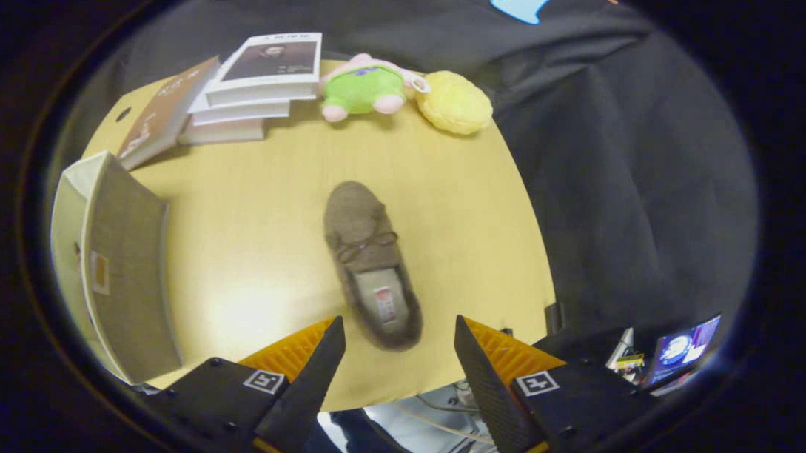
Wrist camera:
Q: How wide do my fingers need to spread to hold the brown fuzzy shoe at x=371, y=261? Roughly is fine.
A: Best guess: 7 centimetres.
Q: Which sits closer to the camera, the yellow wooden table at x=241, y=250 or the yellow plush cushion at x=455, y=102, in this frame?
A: The yellow wooden table, by the look of it.
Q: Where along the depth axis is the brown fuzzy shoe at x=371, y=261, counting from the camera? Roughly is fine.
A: 24 centimetres.
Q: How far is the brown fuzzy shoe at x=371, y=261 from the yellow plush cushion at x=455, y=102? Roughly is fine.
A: Around 39 centimetres, point to point.
